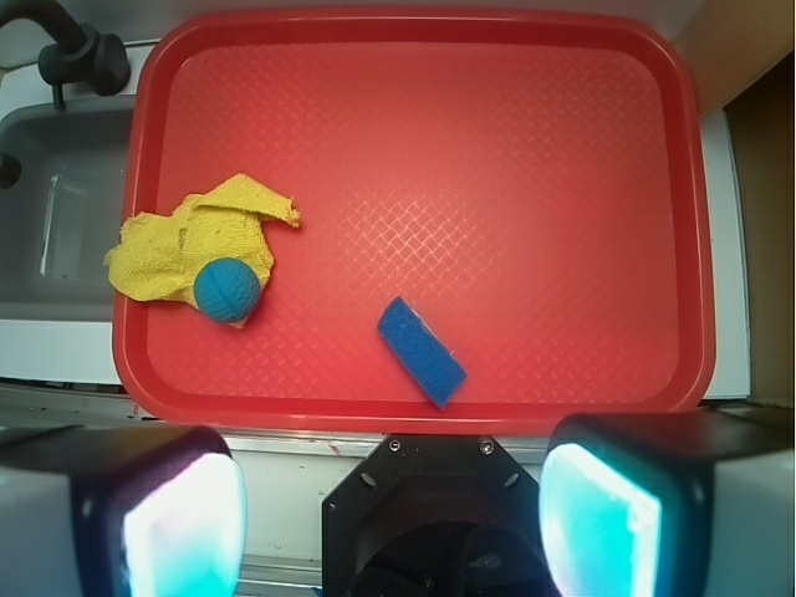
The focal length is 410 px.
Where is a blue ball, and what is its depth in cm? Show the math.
Position in the image: (226, 290)
Edge pixels: (212, 318), (241, 261)
Size in pixels = √((241 - 212)² + (318 - 261)²) = 64 px
True size ≈ 3.8 cm
Depth = focal length × true size / size in pixels = 410 × 3.8 / 64 = 24.3 cm
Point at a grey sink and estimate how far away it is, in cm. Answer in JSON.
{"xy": [56, 213], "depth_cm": 32.5}
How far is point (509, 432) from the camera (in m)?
0.266
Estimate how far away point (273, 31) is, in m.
0.297
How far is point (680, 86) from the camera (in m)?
0.282
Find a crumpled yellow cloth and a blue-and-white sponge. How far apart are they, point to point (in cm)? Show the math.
Crumpled yellow cloth: pixel (185, 244), depth ≈ 27.1 cm
Blue-and-white sponge: pixel (421, 350), depth ≈ 26.3 cm
Offset in the image plane ≈ 17.0 cm
Depth offset = 27.1 - 26.3 = 0.8 cm
Distance = √(offset in the image plane² + depth offset²) = √(17.0² + 0.8²) = 17.0 cm
